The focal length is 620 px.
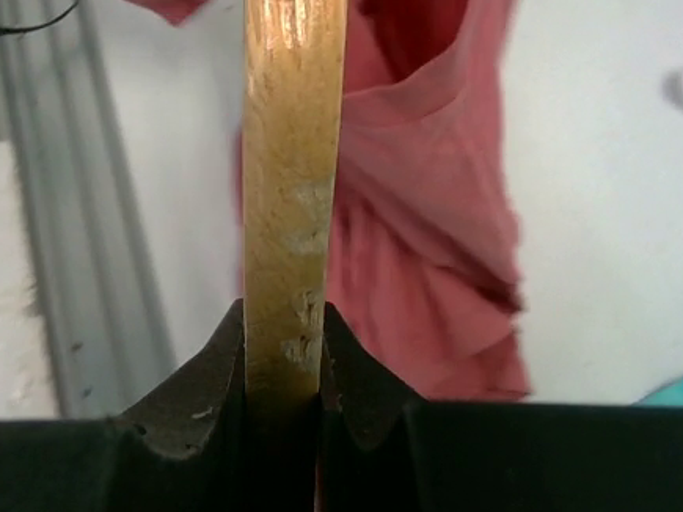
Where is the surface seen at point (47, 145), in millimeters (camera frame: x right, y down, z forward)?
(-235, -88, 471)

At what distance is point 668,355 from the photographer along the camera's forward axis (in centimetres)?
44.7

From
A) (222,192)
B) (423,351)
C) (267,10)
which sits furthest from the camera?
(222,192)

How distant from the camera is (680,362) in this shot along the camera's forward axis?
17.56 inches

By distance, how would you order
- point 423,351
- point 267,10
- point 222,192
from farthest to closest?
point 222,192 > point 423,351 > point 267,10

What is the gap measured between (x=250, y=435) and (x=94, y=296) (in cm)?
37.1

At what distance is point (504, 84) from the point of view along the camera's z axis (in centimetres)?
51.5

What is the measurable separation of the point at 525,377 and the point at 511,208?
0.13 metres

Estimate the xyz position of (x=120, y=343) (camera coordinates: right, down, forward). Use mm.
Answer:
(-154, 61, 422)

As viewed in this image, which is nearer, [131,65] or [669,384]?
[669,384]

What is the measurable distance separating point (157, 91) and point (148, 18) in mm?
78

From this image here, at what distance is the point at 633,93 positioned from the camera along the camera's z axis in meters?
0.52

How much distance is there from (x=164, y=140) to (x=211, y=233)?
0.09 metres

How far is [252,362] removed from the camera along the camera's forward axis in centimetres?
9.5

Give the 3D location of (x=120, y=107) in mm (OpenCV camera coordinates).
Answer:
(-180, -121, 484)

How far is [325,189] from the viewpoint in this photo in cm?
8.6

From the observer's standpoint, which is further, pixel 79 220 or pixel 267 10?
pixel 79 220

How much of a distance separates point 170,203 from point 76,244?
7.6 centimetres

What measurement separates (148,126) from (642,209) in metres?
0.39

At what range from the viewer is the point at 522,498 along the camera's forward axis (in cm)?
3.4

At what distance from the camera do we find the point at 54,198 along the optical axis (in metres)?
0.46

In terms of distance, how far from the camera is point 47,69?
0.49m
